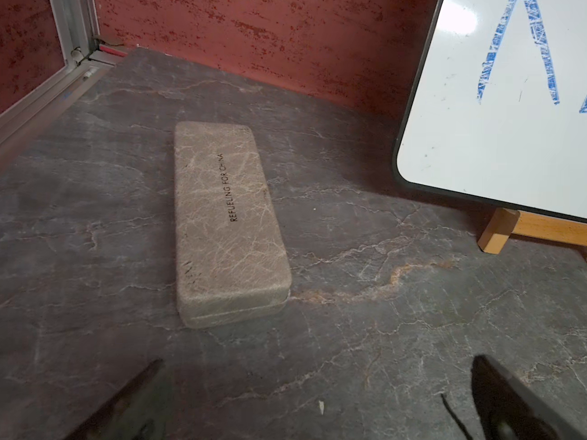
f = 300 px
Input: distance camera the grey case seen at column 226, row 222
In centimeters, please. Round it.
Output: about 20 cm
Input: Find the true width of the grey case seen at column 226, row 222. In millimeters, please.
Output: about 64 mm
